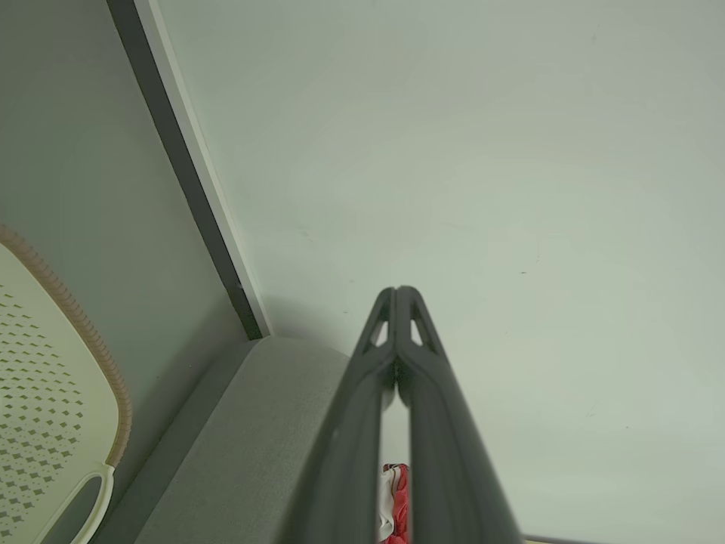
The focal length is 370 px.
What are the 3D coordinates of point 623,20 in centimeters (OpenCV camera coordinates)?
(25.2, -24.4, 33.4)

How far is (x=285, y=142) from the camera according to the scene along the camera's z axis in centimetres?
54.6

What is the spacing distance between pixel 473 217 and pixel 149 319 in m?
0.537

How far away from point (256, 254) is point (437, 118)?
1.309 feet

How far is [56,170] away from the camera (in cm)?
45.8

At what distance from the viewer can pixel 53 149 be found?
0.452 meters

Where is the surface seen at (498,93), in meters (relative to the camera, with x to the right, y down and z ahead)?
(0.154, -0.203, 0.413)

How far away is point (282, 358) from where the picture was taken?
0.646 m

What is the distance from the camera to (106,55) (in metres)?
0.505

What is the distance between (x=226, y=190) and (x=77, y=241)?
0.218 m

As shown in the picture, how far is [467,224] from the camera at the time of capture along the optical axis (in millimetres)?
511

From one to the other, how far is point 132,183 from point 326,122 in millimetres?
305

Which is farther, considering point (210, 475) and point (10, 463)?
point (210, 475)

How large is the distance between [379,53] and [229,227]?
389mm

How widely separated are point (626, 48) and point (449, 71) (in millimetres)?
179

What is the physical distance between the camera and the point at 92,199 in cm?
50.9

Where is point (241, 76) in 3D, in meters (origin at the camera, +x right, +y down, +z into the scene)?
(-0.158, -0.257, 0.503)

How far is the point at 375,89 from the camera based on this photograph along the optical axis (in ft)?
1.516

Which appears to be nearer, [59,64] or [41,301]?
[41,301]

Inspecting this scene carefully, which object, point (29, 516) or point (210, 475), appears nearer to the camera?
point (29, 516)

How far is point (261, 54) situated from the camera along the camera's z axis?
47.7 cm
